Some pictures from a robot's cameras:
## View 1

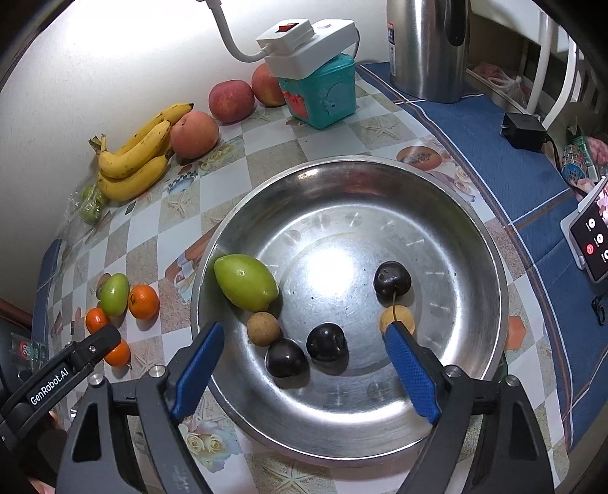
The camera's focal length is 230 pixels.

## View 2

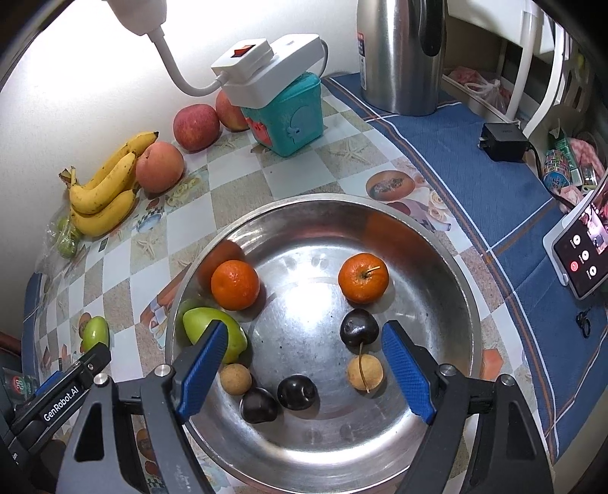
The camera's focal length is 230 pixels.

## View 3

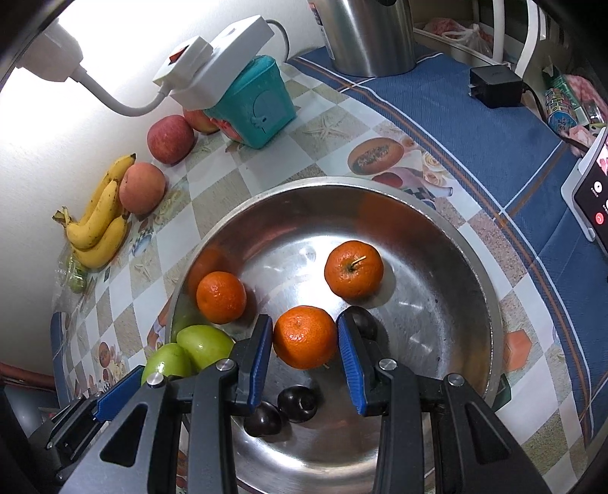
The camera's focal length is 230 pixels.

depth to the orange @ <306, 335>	0.114 m
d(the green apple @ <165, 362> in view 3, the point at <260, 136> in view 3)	0.224 m
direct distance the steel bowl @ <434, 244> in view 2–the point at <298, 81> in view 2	0.200 m
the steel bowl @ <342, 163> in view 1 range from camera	0.188 m
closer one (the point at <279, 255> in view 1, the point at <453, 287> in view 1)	The point at <453, 287> in view 1
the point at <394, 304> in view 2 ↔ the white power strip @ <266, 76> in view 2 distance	0.220 m
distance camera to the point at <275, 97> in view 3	0.195 m
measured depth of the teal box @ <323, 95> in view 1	0.212 m
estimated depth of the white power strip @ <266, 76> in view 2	0.153 m
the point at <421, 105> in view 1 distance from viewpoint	0.247 m
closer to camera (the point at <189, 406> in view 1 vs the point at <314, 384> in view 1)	The point at <189, 406> in view 1
